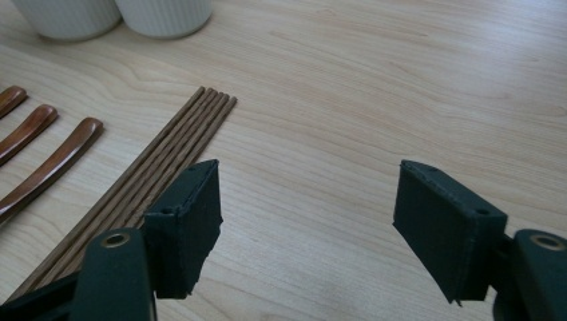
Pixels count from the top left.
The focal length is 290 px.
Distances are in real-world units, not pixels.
The spot at pixel (437, 155) from the spot at pixel (252, 236), distance? 0.137 m
Let me know the depth of the spot at pixel (245, 163). 0.195 m
Which is farther away in this picture, the spot at pixel (278, 135) or the spot at pixel (305, 54)? The spot at pixel (305, 54)
Tell me the distance from the viewpoint to the spot at pixel (437, 155). 0.200 m
Camera distance of the spot at pixel (264, 127)? 0.212 m
what depth is the spot at pixel (256, 88) at 0.236 m
How far does the camera sit from the spot at pixel (252, 236)? 0.167 m
